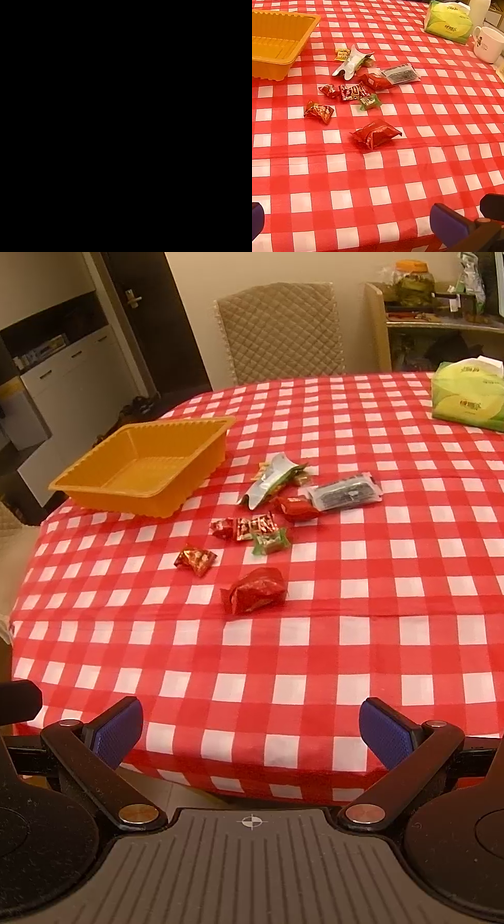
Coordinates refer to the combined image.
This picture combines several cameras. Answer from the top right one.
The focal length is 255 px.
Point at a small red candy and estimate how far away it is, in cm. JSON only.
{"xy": [319, 111], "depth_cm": 40.9}
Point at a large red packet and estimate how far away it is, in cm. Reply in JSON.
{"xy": [376, 134], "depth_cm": 37.9}
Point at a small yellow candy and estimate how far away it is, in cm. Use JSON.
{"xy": [342, 54], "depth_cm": 52.8}
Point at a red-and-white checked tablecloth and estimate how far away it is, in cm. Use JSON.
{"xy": [354, 186], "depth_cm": 35.3}
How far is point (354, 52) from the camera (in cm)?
51.0
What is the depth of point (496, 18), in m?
1.274
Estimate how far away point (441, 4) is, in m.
0.631
